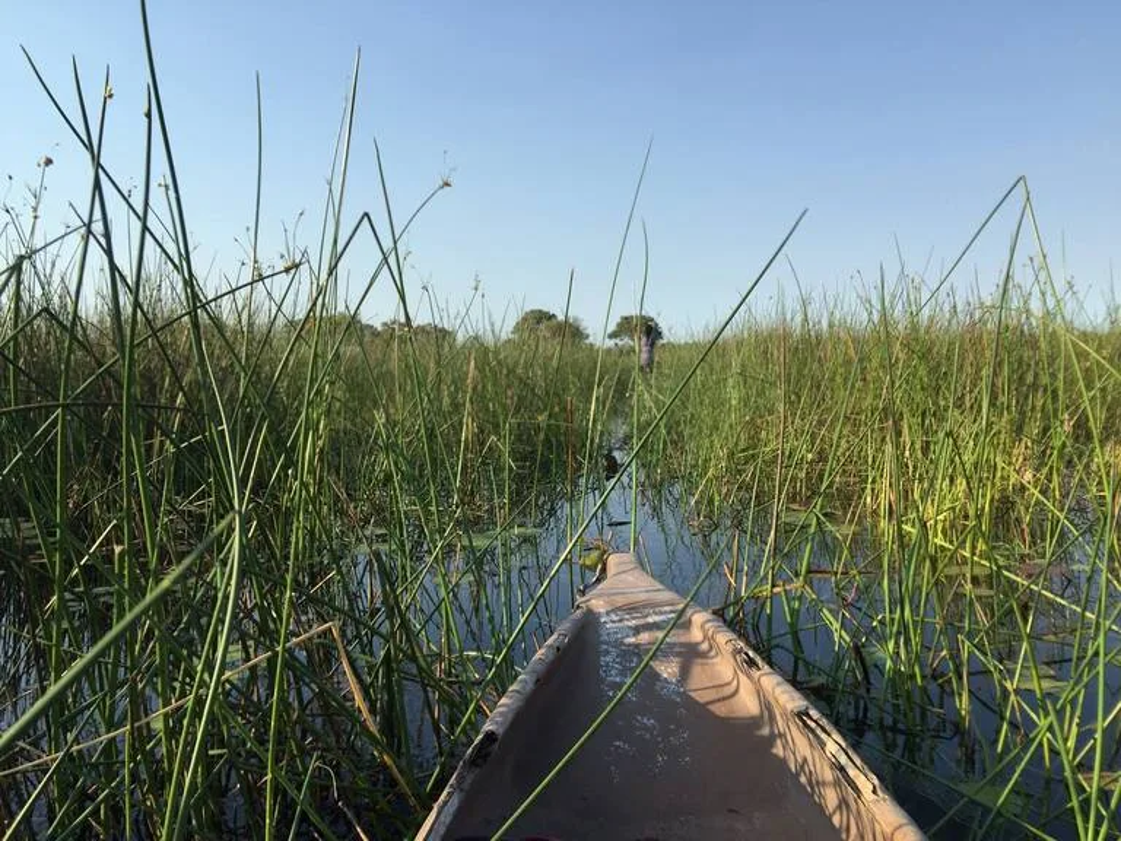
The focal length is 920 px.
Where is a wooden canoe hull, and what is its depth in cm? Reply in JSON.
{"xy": [659, 738], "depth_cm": 112.5}
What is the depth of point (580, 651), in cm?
118.9
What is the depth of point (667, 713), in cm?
114.4
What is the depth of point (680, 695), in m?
1.15
